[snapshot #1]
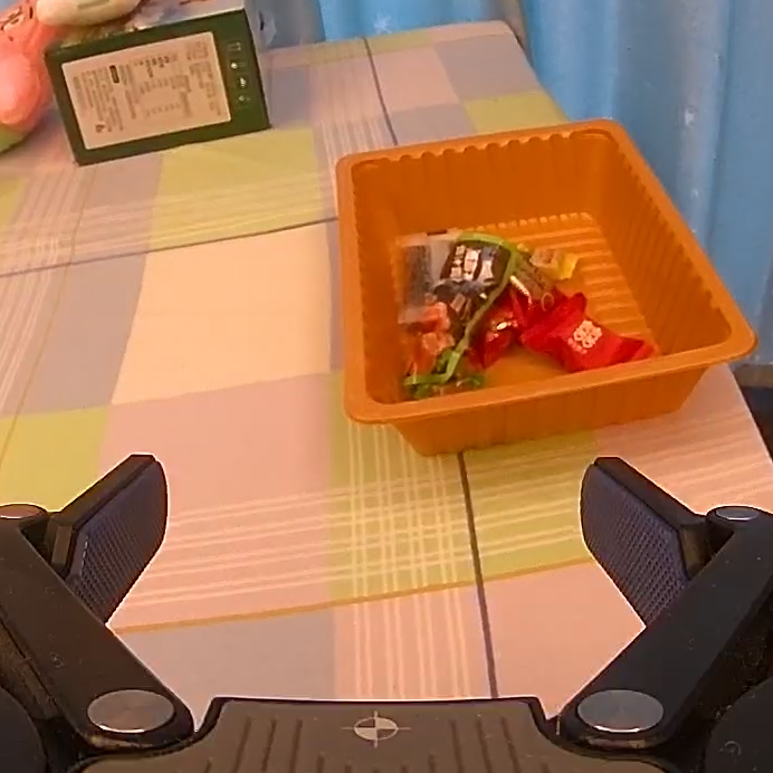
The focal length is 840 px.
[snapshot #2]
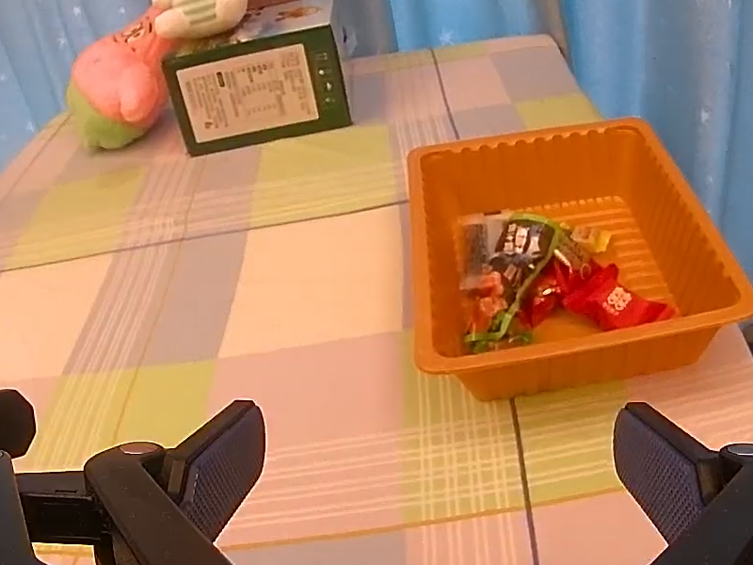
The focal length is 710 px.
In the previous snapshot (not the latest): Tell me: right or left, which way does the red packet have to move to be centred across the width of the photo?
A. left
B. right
A. left
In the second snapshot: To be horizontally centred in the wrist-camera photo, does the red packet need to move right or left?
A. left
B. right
A. left
